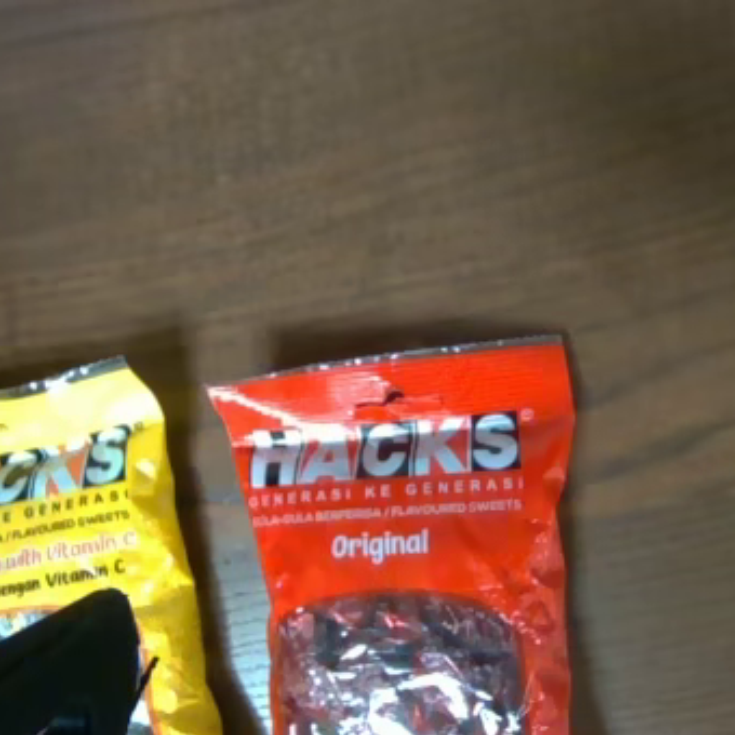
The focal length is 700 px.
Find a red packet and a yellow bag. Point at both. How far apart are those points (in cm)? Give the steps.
Red packet: at (403, 446), depth ≈ 22.2 cm
Yellow bag: at (24, 487), depth ≈ 23.4 cm
Difference across the image ≈ 12.9 cm
Depth difference = 23.4 − 22.2 = 1.2 cm
Straight-line distance = √(difference across the image² + depth difference²) = √(12.9² + 1.2²) = 13.0 cm
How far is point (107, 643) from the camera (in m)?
0.088
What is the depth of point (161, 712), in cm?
22.6
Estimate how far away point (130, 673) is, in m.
0.095
